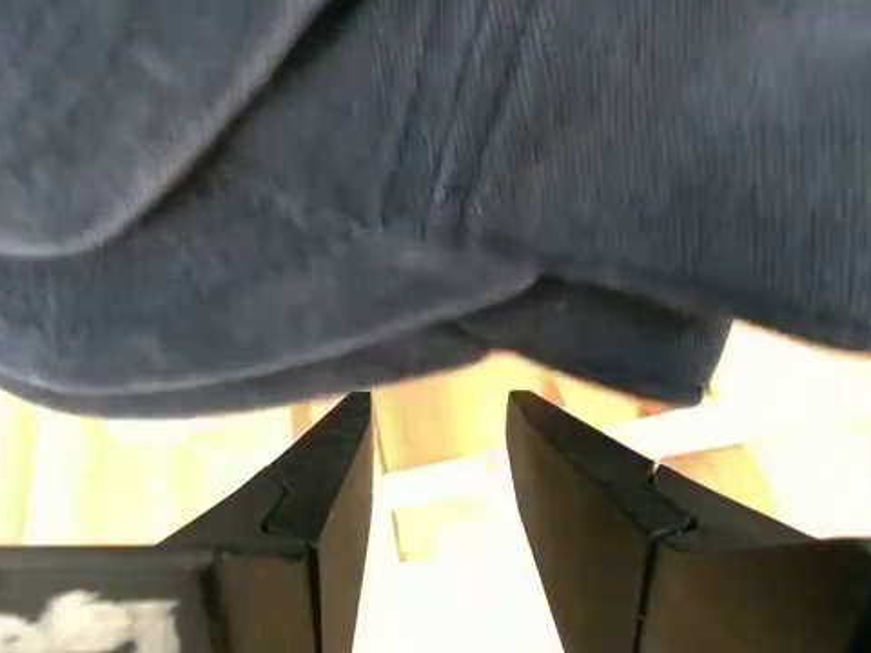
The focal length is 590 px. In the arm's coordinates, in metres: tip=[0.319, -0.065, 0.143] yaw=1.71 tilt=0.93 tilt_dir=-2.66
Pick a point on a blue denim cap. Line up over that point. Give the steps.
Blue denim cap: at (362, 182)
Going straight down, the gripper lands at: (577, 538)
Offset right in the picture: about 0.002 m
Offset up in the picture: about 0.021 m
Picture right, in the arm's axes = (cos(yaw), sin(yaw)) = (cos(1.71), sin(1.71)) = (-0.139, 0.990)
Picture up, in the arm's axes = (-sin(yaw), cos(yaw)) = (-0.990, -0.139)
Move = offset right * picture right + offset up * picture up = 0.002 * (-0.139, 0.990) + 0.021 * (-0.990, -0.139) = (-0.021, -0.001) m
New position = tip + move = (0.319, -0.065) + (-0.021, -0.001) = (0.298, -0.066) m
Length of the move = sqrt((-0.021)^2 + (-0.001)^2) = 0.021 m
Lined up before moving (within 0.02 m)? 0.021 >= 0.02, so no
